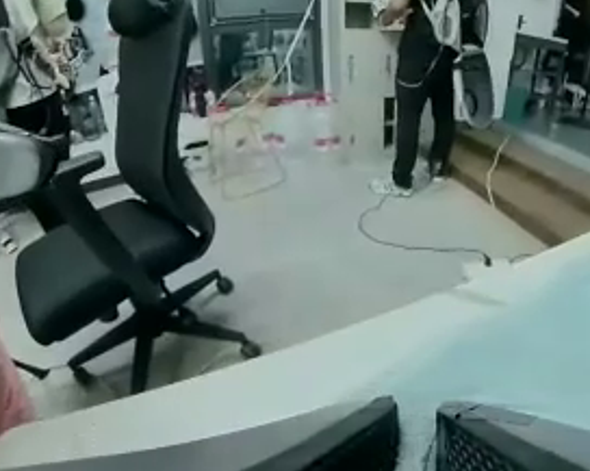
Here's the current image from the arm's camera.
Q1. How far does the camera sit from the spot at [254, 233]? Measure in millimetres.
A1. The spot at [254, 233] sits about 1753 millimetres away.

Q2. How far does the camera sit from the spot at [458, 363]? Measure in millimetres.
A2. The spot at [458, 363] sits about 115 millimetres away.

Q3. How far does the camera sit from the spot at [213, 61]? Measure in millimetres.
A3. The spot at [213, 61] sits about 2628 millimetres away.

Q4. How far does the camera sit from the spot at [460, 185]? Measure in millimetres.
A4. The spot at [460, 185] sits about 1884 millimetres away.

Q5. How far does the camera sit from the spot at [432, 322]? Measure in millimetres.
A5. The spot at [432, 322] sits about 141 millimetres away.

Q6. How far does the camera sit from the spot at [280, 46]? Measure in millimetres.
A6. The spot at [280, 46] sits about 2609 millimetres away.

